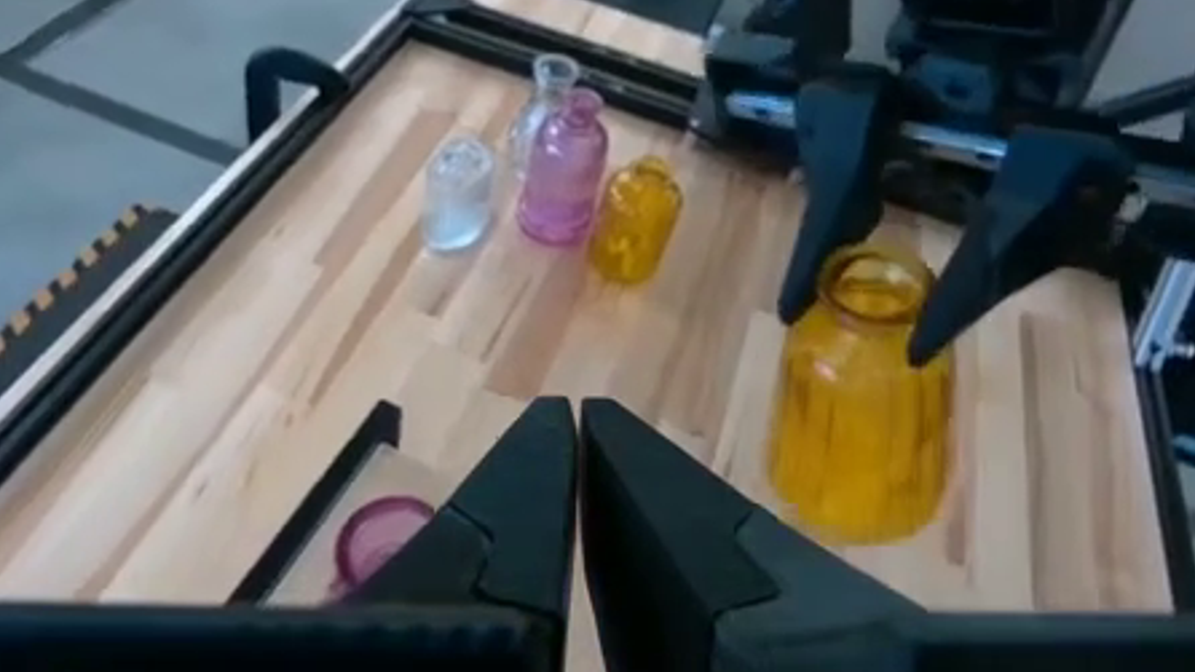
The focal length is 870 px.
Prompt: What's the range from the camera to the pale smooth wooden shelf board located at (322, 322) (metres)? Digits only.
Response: 0.647

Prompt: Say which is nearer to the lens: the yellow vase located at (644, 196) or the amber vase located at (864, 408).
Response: amber vase

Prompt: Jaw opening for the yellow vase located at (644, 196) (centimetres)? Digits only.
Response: 5.9

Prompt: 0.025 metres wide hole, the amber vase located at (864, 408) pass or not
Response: No.

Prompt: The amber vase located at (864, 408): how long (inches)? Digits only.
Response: 3.7

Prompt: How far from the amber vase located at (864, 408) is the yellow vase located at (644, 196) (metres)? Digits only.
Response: 0.423

